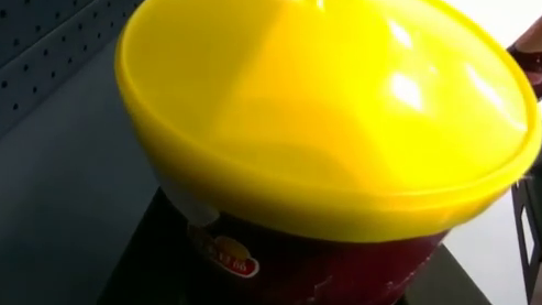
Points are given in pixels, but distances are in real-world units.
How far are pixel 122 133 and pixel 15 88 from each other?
96 millimetres

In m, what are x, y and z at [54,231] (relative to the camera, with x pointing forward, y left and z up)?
(0.244, 0.154, -0.056)

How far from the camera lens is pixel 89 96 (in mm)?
340

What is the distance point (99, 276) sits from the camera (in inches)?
9.03

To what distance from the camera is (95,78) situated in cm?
35.7

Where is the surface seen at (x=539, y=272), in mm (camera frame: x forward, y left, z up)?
(396, -281, -126)

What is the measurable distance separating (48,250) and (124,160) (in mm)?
89

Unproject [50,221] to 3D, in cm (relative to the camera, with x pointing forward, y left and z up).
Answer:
(24.9, 16.0, -5.0)

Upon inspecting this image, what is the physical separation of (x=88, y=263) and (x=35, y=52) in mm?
197

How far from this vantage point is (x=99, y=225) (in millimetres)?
253

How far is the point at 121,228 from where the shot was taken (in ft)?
0.832

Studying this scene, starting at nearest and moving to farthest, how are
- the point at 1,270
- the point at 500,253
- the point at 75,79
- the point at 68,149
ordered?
the point at 1,270, the point at 68,149, the point at 75,79, the point at 500,253

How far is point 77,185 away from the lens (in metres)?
0.272

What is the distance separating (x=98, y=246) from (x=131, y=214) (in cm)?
3.2

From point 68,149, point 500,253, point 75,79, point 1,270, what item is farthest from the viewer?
point 500,253

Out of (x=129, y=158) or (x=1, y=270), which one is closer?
(x=1, y=270)

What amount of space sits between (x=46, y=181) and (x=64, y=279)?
8.6 cm

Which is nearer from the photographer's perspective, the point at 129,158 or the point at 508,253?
the point at 129,158

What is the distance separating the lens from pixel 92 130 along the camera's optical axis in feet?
1.020

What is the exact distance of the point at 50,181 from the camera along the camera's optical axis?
27.1 cm

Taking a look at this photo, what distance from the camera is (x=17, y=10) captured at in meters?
0.271

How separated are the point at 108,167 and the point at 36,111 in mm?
103

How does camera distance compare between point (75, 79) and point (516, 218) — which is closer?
point (75, 79)
